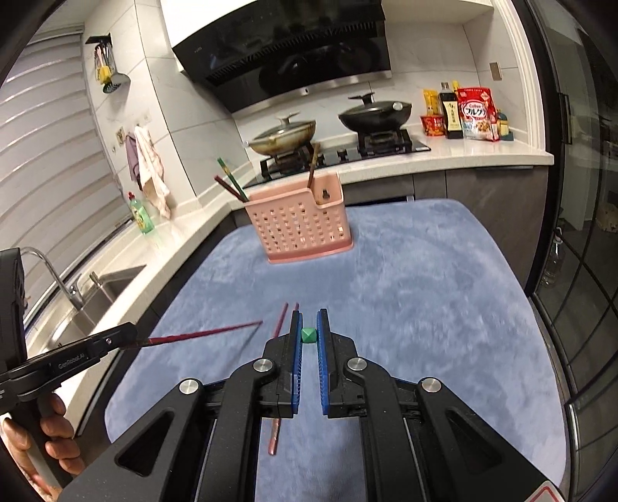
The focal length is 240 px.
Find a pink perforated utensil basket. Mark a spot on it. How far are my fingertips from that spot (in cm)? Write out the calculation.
Where the fingertips would meet: pixel (312, 325), depth ≈ 12.9 cm
Pink perforated utensil basket: pixel (297, 224), depth ≈ 44.6 cm
Ahead = object depth - fingertip depth = 44.6 - 12.9 = 31.7 cm
Right of the fingertips ≈ -2.6 cm
Down from the fingertips ≈ -10.3 cm
Distance = sqrt(ahead^2 + right^2 + down^2) = sqrt(31.7^2 + (-2.6)^2 + (-10.3)^2) = 33.4 cm
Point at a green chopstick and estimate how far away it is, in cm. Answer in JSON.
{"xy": [236, 185], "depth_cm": 41.6}
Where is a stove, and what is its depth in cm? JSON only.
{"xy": [393, 141], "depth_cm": 86.8}
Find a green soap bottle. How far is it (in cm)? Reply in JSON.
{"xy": [142, 220], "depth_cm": 93.2}
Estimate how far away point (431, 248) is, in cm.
40.2
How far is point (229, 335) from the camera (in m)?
0.36
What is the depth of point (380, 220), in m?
0.53
